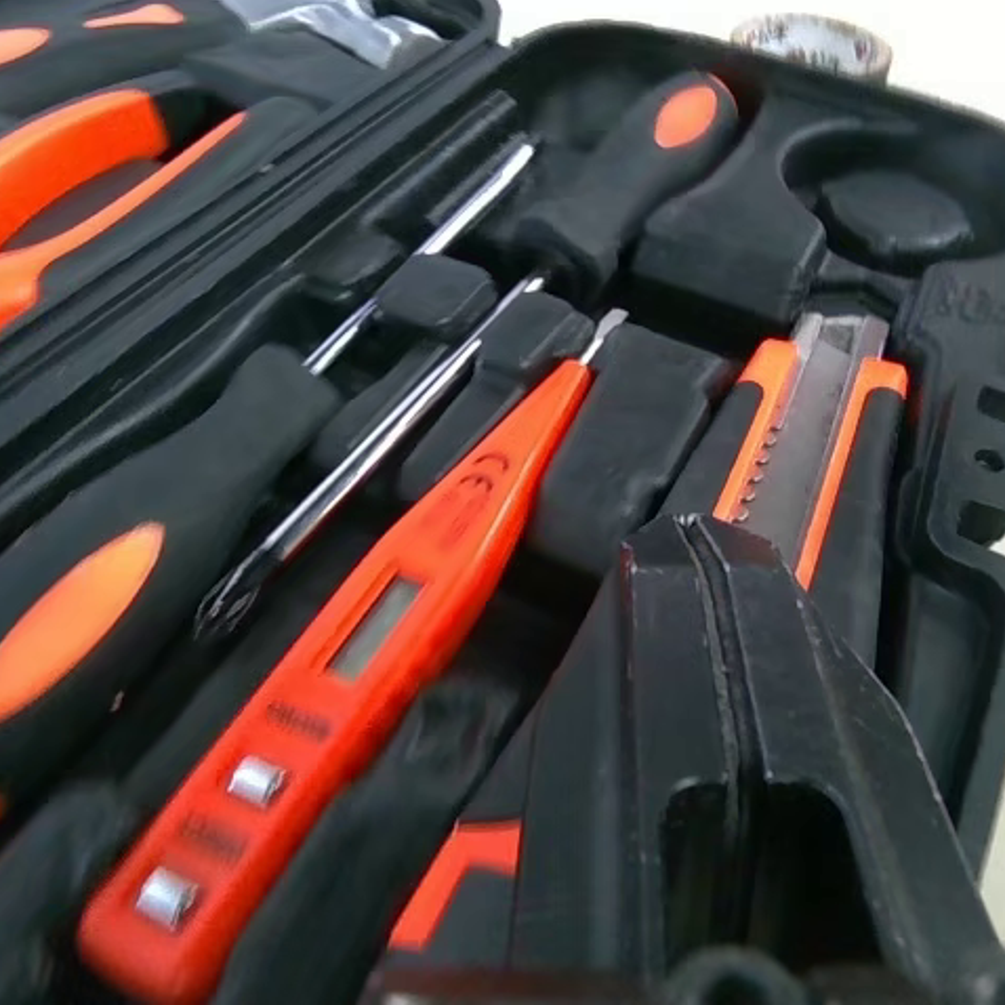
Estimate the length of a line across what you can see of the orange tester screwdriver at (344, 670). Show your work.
True span: about 1.7 cm
Edges: (298, 637), (403, 714)
Apparent span = sqrt((403 - 298)^2 + (714 - 637)^2) = 130 px
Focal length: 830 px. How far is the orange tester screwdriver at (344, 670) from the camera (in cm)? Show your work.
Distance = focal length * true span / apparent span = 830 * 1.7 / 130 = 10.9 cm
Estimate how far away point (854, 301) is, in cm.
17.3
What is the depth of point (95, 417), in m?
0.13
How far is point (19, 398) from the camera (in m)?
0.12
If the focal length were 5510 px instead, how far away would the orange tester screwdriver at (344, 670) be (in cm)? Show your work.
Distance = focal length * true span / apparent span = 5510 * 1.7 / 130 = 72.1 cm
